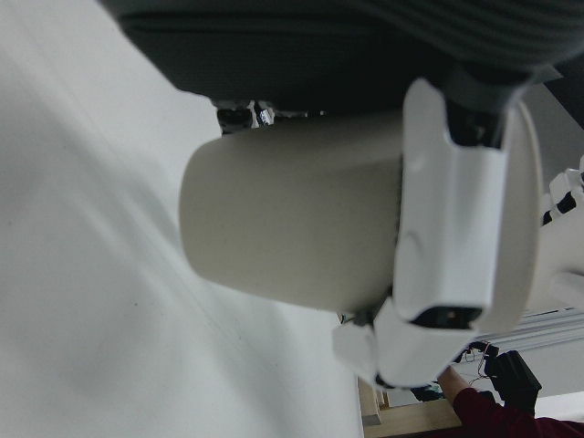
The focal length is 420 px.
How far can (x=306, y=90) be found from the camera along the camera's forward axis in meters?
0.10

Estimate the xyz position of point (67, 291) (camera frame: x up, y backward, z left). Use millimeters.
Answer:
(-34, -192, 103)

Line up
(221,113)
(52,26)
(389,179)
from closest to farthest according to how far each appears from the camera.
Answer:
(389,179) → (221,113) → (52,26)

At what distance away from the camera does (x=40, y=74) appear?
20.7 centimetres

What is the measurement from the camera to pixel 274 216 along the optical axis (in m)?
0.11

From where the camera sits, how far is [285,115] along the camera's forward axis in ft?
0.41

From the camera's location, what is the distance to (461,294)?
78 mm

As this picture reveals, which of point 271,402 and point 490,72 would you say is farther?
point 271,402

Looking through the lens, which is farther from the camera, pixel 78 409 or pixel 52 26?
pixel 52 26

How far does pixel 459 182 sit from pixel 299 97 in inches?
1.69

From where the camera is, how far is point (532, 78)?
7.0cm

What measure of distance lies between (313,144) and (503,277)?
0.184ft

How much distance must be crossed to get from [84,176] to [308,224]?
0.525 feet

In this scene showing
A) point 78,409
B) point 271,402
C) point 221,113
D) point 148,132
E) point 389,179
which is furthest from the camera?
point 271,402

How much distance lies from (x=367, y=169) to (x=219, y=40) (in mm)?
45

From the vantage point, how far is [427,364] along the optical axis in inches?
3.71

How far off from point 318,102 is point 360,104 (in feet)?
0.04

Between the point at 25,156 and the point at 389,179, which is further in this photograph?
the point at 25,156

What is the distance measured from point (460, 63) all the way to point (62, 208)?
190mm

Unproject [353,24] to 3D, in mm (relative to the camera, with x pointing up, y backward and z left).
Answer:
(34, -75, -11)

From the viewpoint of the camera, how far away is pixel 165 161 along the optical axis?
309 millimetres

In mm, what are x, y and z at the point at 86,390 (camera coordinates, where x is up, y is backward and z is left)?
(-78, -190, 93)

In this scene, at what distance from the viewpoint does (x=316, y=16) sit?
74 mm
